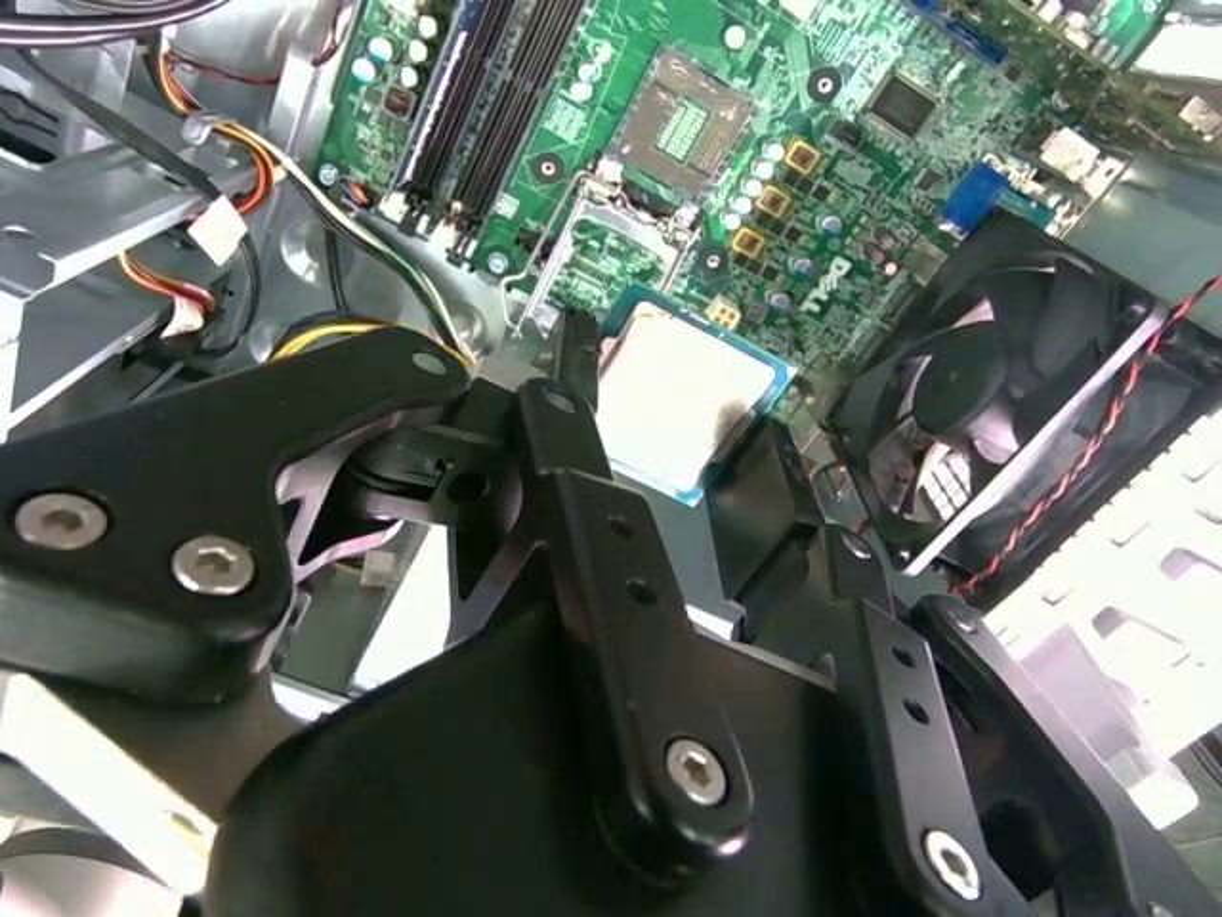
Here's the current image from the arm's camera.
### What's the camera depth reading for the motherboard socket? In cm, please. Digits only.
27.9

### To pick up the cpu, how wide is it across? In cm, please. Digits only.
3.2

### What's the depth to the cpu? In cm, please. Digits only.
14.9

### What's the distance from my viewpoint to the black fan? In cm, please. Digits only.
21.2

